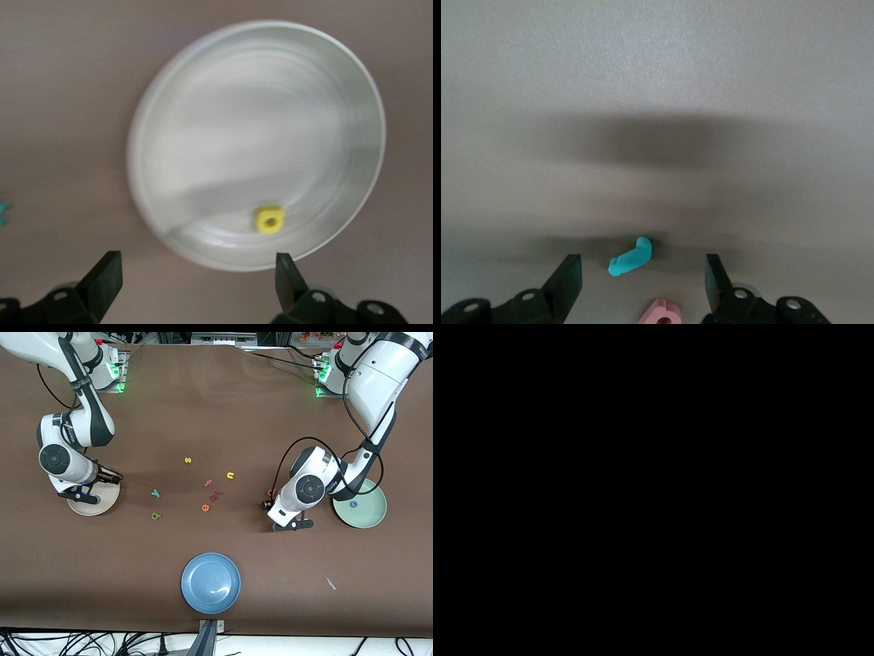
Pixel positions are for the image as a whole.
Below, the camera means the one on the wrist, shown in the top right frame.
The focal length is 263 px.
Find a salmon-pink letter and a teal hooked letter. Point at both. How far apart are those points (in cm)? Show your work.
Salmon-pink letter: at (661, 311), depth ~ 18.4 cm
Teal hooked letter: at (630, 257), depth ~ 17.2 cm
Offset in the image plane ~ 4.8 cm
Depth offset = 18.4 - 17.2 = 1.2 cm
Straight-line distance = sqrt(offset in the image plane**2 + depth offset**2) = sqrt(4.8**2 + 1.2**2) = 4.9 cm
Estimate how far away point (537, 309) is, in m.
0.099
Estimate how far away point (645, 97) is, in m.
0.152
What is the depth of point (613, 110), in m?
0.154
